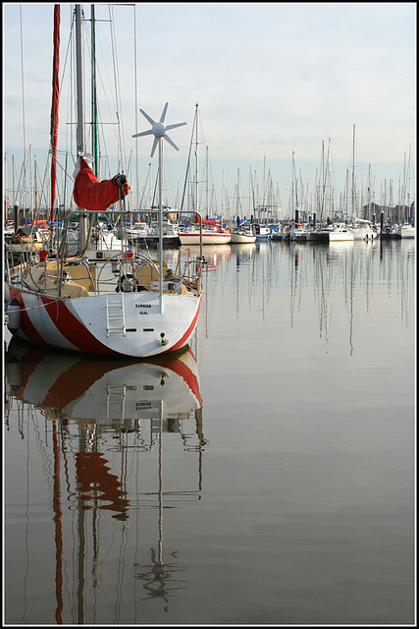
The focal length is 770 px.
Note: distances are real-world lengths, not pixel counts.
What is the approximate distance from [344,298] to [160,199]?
38.3 ft

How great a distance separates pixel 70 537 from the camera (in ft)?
20.2

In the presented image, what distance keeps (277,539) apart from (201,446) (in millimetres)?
2556

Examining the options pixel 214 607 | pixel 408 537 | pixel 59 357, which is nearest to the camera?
pixel 214 607

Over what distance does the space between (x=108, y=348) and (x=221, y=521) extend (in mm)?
7511

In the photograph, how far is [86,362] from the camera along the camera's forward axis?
13742 mm

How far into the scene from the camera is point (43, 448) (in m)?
8.52

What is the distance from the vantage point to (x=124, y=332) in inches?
529

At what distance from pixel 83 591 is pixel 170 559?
0.73 m

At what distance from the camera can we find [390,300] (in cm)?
2344

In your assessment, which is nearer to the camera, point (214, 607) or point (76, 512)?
point (214, 607)

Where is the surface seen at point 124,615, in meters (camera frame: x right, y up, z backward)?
(-0.56, -1.98, -5.07)

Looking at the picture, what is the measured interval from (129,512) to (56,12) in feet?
53.0

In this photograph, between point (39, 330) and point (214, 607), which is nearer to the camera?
point (214, 607)

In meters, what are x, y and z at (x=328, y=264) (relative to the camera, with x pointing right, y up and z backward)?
(6.84, 2.85, -44.38)

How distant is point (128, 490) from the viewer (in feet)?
23.5

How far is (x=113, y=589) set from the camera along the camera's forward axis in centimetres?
536

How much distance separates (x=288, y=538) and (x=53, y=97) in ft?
51.9

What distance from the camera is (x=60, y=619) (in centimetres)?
504

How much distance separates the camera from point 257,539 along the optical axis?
6.06 m

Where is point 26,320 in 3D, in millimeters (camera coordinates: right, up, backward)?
(-3773, -132, -15922)

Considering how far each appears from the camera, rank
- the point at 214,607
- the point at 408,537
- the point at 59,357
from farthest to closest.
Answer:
the point at 59,357 > the point at 408,537 > the point at 214,607

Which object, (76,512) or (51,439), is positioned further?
(51,439)
